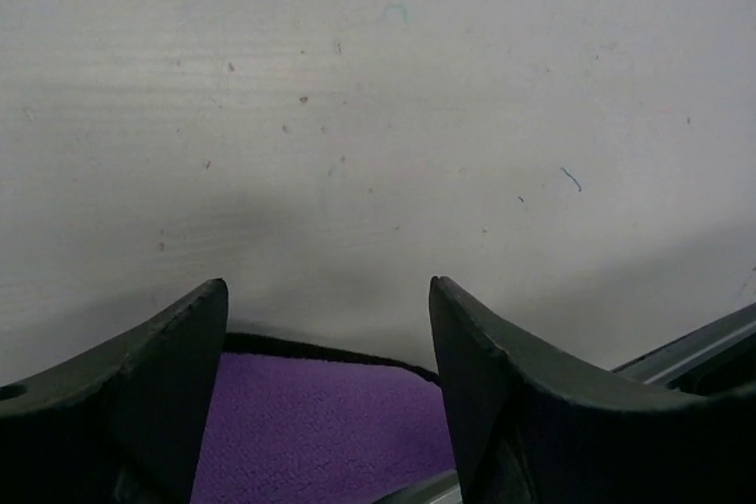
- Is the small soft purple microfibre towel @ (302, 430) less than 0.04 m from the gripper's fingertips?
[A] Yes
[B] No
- B
